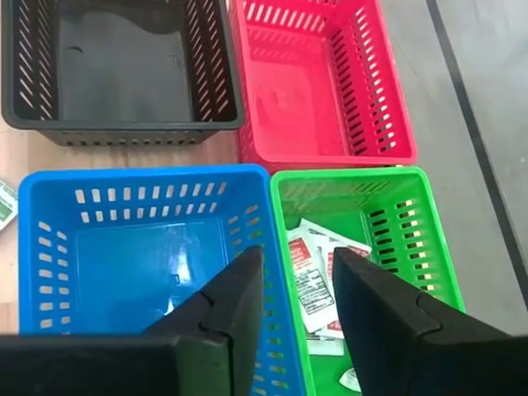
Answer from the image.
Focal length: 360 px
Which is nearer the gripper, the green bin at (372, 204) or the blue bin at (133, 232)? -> The blue bin.
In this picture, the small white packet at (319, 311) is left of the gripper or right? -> Right.
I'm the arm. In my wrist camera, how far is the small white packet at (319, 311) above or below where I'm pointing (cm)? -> 8.5 centimetres down.
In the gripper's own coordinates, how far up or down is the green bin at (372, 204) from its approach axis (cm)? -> 3.8 centimetres down.
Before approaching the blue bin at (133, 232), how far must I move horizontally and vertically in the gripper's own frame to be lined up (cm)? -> 8.7 centimetres left, then 3.6 centimetres down.
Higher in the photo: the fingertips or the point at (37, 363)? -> The fingertips.
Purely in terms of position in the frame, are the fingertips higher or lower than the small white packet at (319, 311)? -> Higher.
